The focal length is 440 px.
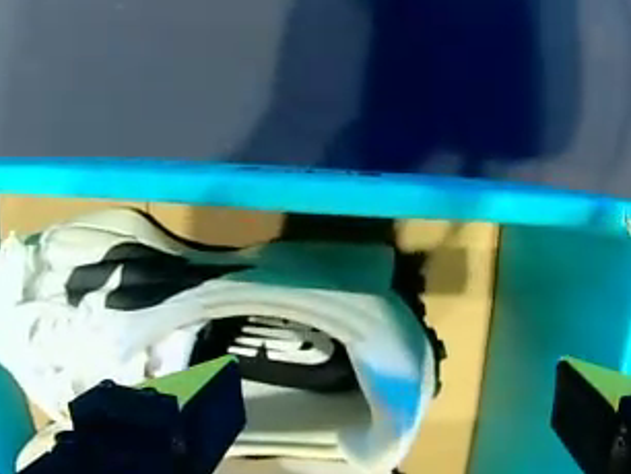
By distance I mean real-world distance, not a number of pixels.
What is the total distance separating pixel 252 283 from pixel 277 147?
0.099 meters

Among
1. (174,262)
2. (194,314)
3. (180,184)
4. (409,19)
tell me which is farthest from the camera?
(409,19)

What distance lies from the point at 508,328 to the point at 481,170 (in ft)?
0.305

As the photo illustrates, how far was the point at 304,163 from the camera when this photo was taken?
248 mm

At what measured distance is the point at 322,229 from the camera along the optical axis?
0.811ft

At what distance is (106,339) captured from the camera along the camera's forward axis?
0.551 feet

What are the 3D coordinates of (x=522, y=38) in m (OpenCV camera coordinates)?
(0.122, -0.121, 0.222)

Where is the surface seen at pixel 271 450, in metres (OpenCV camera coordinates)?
(-0.023, 0.093, 0.175)

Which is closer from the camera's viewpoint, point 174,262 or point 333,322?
point 333,322

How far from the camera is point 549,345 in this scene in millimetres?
165

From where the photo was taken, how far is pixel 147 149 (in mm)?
256

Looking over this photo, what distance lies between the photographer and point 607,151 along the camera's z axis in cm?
22.7

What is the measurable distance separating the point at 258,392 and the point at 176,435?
151 millimetres

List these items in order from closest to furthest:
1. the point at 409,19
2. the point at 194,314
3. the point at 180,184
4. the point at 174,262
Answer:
the point at 180,184
the point at 194,314
the point at 174,262
the point at 409,19

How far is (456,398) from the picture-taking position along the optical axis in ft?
0.841

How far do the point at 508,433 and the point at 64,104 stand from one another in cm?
34.4

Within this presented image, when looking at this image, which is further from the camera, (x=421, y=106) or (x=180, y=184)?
(x=421, y=106)

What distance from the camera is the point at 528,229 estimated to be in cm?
19.5

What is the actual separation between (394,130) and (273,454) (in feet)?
0.595

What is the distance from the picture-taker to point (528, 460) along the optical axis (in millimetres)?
172

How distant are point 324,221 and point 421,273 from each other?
0.063 m

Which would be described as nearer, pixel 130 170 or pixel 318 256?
pixel 130 170

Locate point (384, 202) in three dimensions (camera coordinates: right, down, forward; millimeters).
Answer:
(17, -9, 109)
